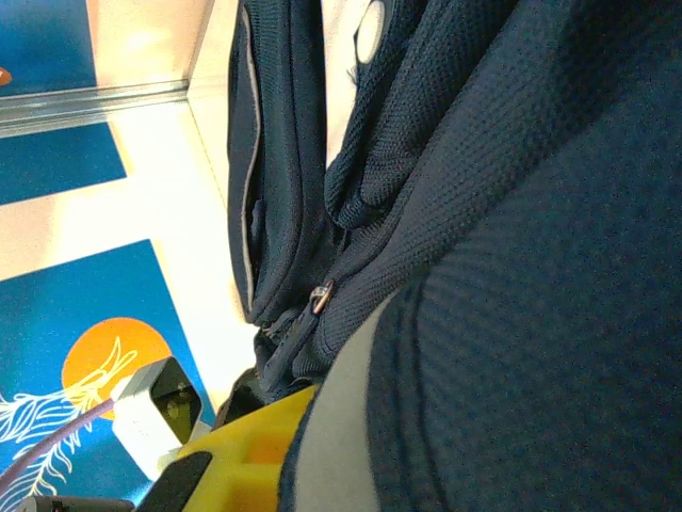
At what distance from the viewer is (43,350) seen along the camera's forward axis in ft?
2.030

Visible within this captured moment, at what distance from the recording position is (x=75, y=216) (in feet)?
2.150

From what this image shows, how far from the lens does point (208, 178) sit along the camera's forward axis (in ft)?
2.481

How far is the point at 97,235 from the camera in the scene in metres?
0.667

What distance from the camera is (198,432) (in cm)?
25.4

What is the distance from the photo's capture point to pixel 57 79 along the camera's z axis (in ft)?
1.978

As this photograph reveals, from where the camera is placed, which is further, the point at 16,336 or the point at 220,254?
the point at 220,254

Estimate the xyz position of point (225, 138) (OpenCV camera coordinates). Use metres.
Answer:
(-0.170, -0.176, 0.626)

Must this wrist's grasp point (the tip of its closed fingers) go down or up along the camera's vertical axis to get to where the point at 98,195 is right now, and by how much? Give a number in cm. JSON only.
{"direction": "up", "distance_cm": 13.1}

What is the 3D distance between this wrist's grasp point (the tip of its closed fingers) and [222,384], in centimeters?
69.7

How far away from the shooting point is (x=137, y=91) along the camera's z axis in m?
0.698

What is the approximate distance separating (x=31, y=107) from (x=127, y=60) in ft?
0.534

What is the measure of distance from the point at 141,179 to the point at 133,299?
0.201 meters

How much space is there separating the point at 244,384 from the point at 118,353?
0.465 metres

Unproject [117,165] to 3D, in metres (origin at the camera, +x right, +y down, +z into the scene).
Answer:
(-0.367, -0.150, 0.690)

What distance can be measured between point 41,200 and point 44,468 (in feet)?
1.301

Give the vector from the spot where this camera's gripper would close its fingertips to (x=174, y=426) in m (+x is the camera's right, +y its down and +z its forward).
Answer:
(-0.094, 0.062, 0.140)

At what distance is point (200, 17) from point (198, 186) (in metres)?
0.276

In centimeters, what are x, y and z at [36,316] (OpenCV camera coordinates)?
(-45.1, 9.0, 61.9)

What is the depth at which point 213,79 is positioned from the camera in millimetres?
586

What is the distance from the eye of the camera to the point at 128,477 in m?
0.646

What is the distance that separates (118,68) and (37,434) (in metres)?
0.555
